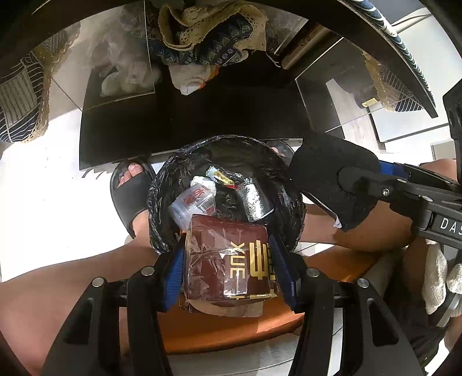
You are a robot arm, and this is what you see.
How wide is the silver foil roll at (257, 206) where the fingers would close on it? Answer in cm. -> 5 cm
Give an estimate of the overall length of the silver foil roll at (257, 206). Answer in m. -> 0.08 m
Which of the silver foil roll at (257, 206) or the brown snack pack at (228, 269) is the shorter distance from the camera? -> the brown snack pack
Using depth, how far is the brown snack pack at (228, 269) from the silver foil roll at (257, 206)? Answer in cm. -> 29 cm
